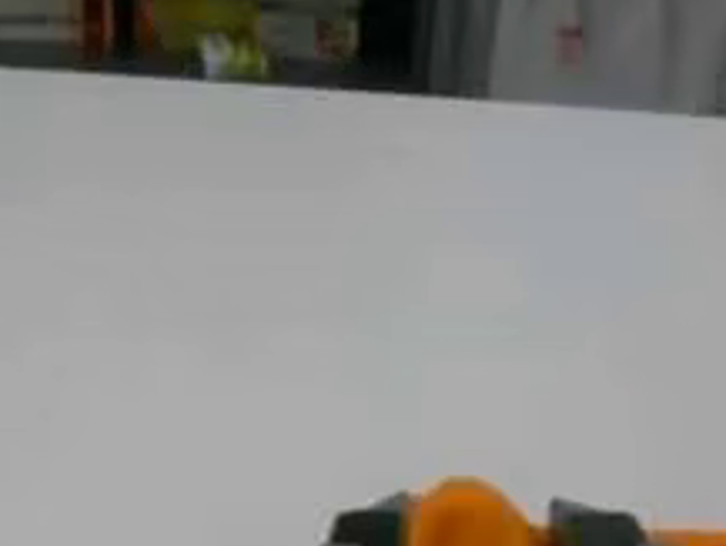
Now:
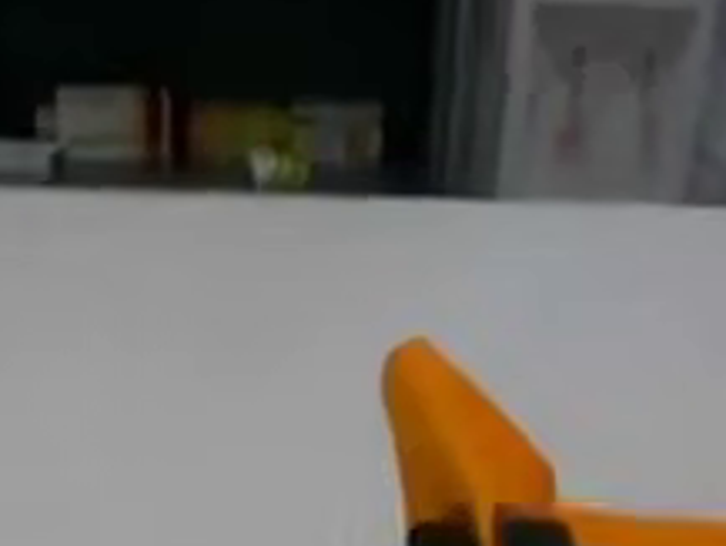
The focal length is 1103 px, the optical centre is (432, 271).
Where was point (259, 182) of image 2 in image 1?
[211, 75]
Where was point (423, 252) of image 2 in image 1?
[327, 168]
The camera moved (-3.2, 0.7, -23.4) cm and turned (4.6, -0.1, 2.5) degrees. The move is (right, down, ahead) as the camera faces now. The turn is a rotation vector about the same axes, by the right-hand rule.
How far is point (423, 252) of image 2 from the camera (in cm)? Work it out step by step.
Same point in image 1: (327, 168)
Lens distortion: small
Corrected for the turn = (327, 168) rotated by (-4.6, 0.1, -2.5) degrees = (327, 261)
Disparity in x = 327 - 423 = -96 px
Pixels from centre = 327 - 432 = -105 px
Depth = (focal length × move right - pixels from centre × move ahead) / disparity = (1103 × (-3.2) - (-105) × (-23.4)) / (-96) = (-3529.6 - 2457) / (-96) = -5986.6 / (-96) = 62.4 cm
